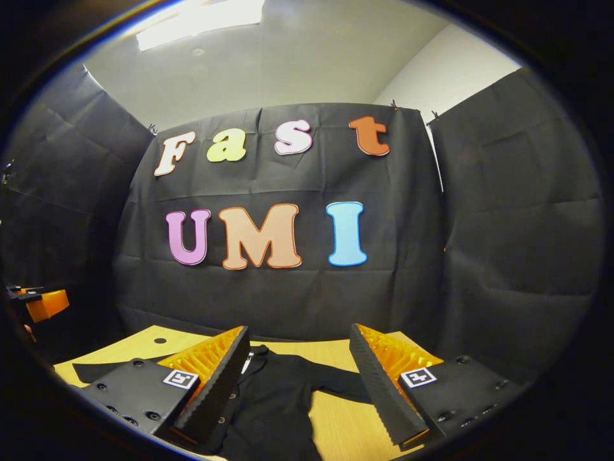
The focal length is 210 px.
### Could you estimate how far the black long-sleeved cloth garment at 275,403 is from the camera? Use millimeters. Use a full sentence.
The black long-sleeved cloth garment at 275,403 is at a depth of 299 mm.

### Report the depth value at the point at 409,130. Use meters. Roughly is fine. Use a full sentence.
The point at 409,130 appears at a camera distance of 0.96 m.

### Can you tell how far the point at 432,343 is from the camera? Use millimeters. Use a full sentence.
The camera sees the point at 432,343 at a depth of 781 mm.

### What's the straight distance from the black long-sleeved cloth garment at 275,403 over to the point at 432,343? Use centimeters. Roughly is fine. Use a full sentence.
The distance of the black long-sleeved cloth garment at 275,403 from the point at 432,343 is about 89 cm.

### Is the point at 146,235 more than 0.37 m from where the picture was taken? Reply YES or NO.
YES.

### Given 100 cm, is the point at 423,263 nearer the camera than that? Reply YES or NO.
YES.

